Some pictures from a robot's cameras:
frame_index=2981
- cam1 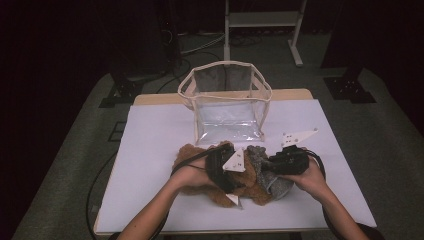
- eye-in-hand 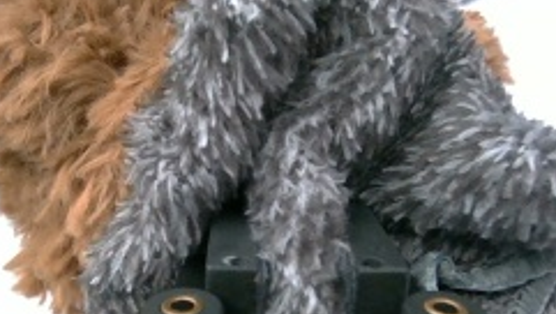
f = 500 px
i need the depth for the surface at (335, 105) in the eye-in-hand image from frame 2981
8.9 cm
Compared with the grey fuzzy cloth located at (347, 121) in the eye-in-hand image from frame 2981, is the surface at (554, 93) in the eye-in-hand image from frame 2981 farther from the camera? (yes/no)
yes
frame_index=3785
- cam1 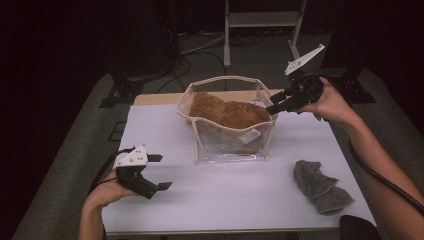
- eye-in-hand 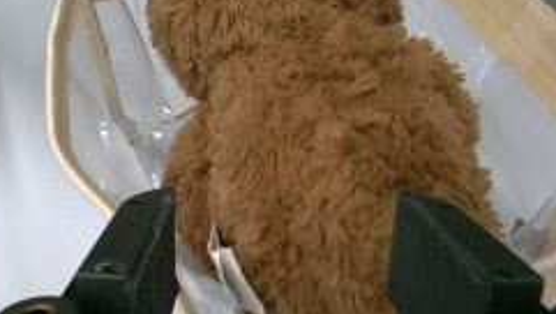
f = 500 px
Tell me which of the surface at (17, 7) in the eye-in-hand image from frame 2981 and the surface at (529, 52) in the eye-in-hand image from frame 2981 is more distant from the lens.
the surface at (529, 52) in the eye-in-hand image from frame 2981
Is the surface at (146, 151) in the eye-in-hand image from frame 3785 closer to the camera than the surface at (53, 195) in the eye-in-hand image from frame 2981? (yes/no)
no
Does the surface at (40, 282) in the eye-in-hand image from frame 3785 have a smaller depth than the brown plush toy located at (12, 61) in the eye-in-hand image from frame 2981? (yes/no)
no
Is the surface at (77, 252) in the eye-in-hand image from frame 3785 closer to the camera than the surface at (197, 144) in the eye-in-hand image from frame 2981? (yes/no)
no
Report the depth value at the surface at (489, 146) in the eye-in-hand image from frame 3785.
38.2 cm
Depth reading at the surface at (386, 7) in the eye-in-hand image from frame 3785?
23.9 cm
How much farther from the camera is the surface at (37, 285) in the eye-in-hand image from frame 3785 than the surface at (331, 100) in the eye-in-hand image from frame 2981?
24.9 cm
